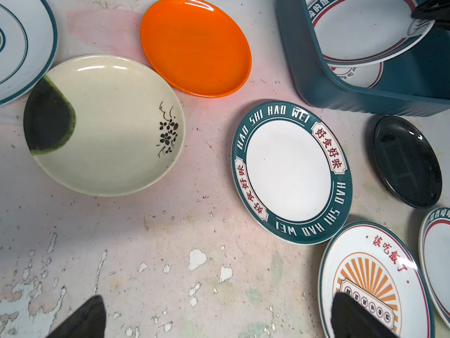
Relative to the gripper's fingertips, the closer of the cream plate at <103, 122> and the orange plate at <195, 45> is the cream plate.
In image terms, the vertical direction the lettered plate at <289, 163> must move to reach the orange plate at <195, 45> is up.
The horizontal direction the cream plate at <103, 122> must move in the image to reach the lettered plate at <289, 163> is right.
